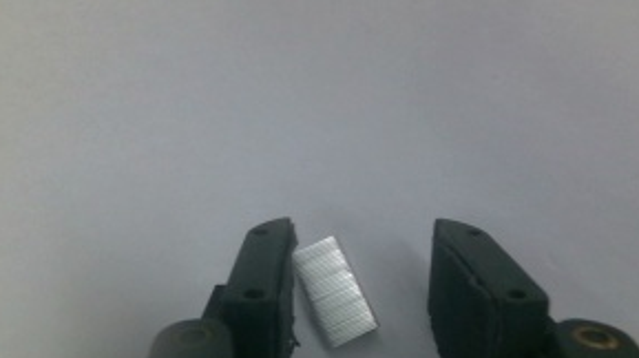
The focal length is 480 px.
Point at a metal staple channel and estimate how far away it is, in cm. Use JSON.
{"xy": [346, 317], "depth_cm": 11.9}
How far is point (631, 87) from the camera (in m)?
0.133
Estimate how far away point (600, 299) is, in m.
0.119
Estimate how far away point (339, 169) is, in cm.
13.0
